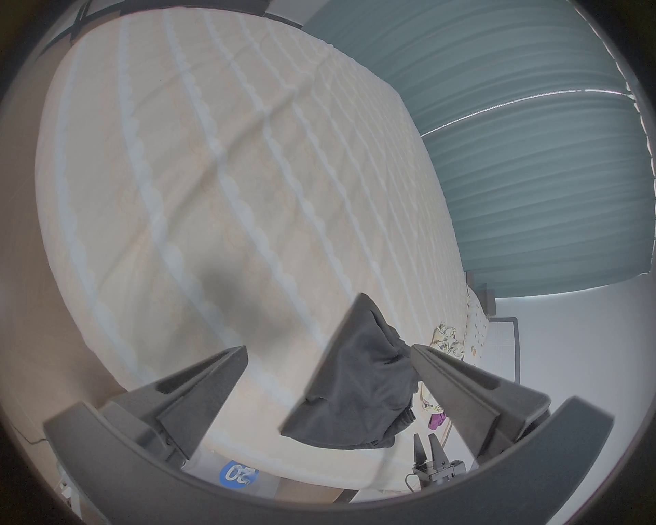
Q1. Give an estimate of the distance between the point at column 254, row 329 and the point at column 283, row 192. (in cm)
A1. 14.5

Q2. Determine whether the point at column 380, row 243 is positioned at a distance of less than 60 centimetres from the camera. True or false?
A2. true

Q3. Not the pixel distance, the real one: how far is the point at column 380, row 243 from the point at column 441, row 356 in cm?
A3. 26.0

